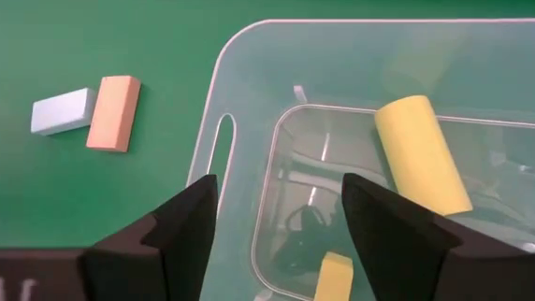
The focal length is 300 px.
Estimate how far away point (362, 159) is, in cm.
18.4
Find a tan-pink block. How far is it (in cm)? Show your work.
Pixel: (111, 123)
Endpoints: (106, 150), (121, 76)
Size in the image = sqrt((121 - 106)**2 + (150 - 76)**2) = 76 px
Actual size ~ 6.1 cm
Depth = focal length * actual size / size in the image = 300 * 6.1 / 76 = 24.1 cm
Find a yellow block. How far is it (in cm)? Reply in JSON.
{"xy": [429, 184], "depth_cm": 14.1}
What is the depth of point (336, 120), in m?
0.20
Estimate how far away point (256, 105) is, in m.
0.18
